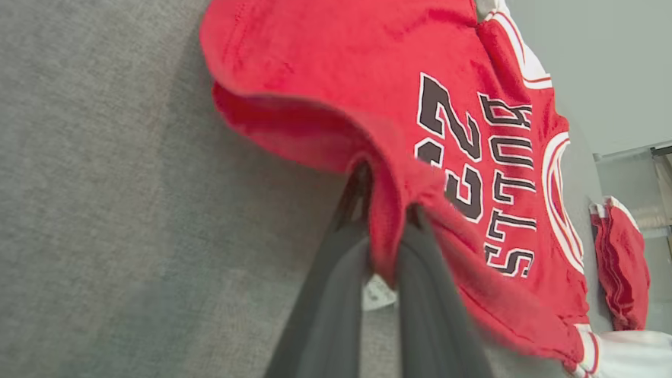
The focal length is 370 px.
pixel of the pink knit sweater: Not in the image
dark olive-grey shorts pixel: No dark olive-grey shorts in view
the red cloth at (339, 46) distance to camera: 0.212m
